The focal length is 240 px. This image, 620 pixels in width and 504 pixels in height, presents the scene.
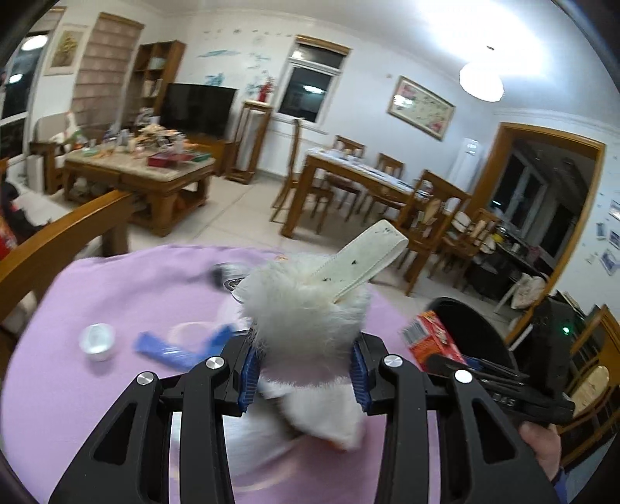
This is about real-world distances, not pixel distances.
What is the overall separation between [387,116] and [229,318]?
3.504 m

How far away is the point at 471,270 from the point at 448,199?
166.2cm

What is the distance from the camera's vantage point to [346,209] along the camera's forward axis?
10.767 ft

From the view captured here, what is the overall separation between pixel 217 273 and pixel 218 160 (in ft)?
9.841

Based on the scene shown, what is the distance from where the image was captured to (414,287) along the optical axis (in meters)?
2.069

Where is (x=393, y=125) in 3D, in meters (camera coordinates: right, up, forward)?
(1.247, 1.892, 2.847)

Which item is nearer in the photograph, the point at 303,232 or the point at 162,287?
the point at 162,287

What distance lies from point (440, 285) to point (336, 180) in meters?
1.737

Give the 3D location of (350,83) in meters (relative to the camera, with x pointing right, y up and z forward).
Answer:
(0.628, 2.451, 2.636)

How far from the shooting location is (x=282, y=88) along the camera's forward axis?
2766 mm

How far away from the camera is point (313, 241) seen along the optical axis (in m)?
2.163

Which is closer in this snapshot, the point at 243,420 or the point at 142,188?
the point at 243,420

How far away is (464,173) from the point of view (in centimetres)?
268.3

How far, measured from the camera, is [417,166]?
10.088ft

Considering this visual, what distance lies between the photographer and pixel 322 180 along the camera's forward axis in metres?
2.564

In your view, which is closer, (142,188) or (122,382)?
(122,382)

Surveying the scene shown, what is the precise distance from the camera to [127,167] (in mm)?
1224
